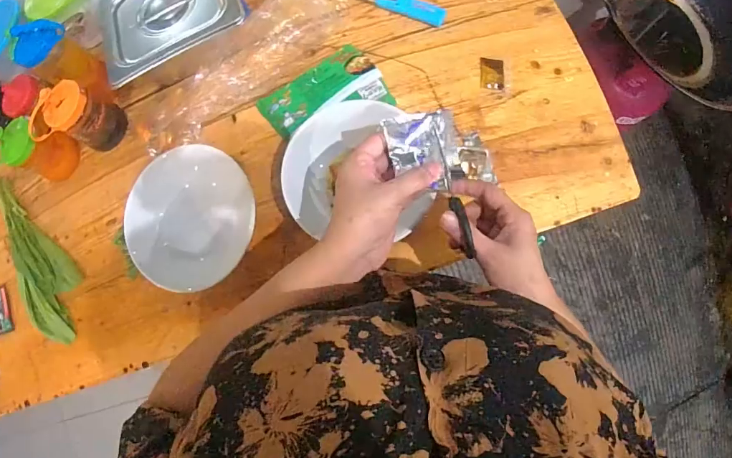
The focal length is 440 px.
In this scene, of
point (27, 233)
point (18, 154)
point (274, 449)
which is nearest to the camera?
point (274, 449)

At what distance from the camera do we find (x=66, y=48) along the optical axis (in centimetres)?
41.8

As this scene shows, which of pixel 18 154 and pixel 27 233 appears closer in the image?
pixel 18 154

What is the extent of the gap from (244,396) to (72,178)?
48.5 centimetres

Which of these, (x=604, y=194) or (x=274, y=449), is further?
(x=604, y=194)

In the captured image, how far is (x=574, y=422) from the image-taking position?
0.197m

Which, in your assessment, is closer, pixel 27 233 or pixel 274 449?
pixel 274 449

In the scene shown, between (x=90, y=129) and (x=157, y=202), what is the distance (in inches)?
5.23

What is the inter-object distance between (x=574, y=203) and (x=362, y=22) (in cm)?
35.0

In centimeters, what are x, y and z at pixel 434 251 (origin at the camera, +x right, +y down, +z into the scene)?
(7.8, 2.6, 50.1)

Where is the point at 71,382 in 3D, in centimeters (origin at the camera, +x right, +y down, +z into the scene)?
(-41.3, 20.0, 48.7)

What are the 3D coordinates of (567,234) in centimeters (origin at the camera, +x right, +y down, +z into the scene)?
(63.7, 0.6, 129.6)

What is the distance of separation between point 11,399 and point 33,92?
452 mm

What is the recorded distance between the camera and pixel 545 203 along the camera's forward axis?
0.500 m

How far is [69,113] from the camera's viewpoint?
16.46 inches

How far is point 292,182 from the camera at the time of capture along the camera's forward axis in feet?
1.507

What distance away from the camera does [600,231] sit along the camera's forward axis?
50.51 inches

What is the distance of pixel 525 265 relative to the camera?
35.1cm

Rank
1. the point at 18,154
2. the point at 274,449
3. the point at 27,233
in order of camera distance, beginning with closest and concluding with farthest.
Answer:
the point at 274,449 < the point at 18,154 < the point at 27,233

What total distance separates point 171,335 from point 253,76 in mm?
333

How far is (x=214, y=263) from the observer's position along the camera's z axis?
0.458 metres

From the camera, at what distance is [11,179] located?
1.690 ft

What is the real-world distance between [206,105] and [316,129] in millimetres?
148
